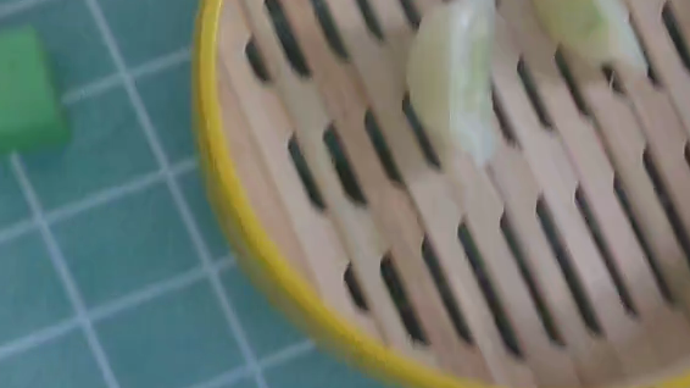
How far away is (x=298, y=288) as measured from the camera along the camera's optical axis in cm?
32.5

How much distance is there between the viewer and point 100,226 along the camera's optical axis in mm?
375

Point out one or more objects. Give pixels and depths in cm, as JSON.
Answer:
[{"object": "slatted bamboo steamer", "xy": [207, 122], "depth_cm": 32.6}]

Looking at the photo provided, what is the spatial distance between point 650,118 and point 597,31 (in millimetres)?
34

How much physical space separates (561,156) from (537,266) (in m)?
0.038

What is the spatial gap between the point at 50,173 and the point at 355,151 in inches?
4.17

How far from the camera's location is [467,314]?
0.358m

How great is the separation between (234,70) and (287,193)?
43 millimetres

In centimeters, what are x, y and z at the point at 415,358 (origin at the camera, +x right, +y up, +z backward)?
(2.2, -5.2, -34.7)

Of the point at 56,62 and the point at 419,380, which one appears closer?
the point at 419,380

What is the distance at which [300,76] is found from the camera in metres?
0.364

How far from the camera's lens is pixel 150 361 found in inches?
14.65

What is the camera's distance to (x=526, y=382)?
356 millimetres

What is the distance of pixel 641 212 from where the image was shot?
371 millimetres

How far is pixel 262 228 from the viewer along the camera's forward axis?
0.329 meters

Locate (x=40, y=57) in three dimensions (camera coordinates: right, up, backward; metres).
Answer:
(-0.097, 0.043, -0.347)
